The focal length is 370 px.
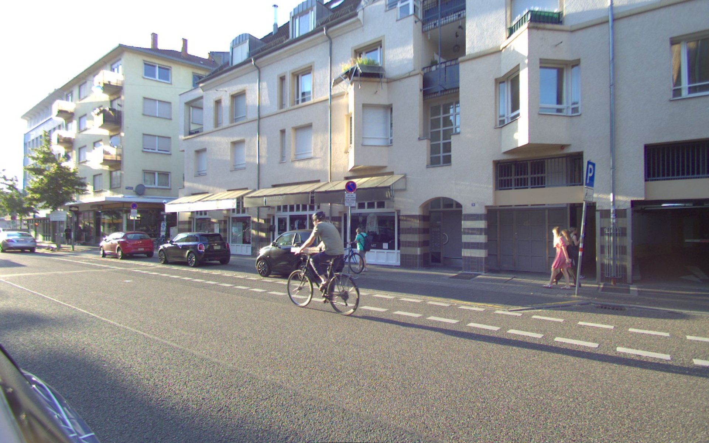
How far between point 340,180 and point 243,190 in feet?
23.4

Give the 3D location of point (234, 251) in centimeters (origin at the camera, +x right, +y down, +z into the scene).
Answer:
(-668, 179, 2155)

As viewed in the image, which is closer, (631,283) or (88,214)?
(631,283)

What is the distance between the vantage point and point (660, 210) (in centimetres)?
1980

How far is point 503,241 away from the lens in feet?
44.6

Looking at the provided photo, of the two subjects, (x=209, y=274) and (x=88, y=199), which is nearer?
(x=209, y=274)

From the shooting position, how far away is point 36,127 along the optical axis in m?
48.4

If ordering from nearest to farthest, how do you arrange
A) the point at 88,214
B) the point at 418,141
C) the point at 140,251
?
1. the point at 418,141
2. the point at 140,251
3. the point at 88,214

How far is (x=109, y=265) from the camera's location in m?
16.3

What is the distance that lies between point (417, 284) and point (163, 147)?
97.9 feet

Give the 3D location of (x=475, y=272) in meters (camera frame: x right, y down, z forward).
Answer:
(4.37, 1.77, 12.77)

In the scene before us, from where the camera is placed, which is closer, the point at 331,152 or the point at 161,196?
the point at 331,152

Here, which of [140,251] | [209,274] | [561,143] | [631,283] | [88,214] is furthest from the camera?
[88,214]

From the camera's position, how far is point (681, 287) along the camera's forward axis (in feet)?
30.9

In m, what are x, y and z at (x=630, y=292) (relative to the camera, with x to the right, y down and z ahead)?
(6.97, 1.73, 9.12)

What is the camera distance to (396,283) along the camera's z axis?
10.8 m

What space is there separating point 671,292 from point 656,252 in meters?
13.1

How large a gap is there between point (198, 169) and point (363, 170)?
1352 cm

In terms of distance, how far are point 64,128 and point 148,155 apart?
53.2ft

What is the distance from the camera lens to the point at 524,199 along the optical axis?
1200 centimetres

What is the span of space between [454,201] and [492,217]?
8.98ft

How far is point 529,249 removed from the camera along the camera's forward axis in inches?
515

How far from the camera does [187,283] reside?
10.5 m
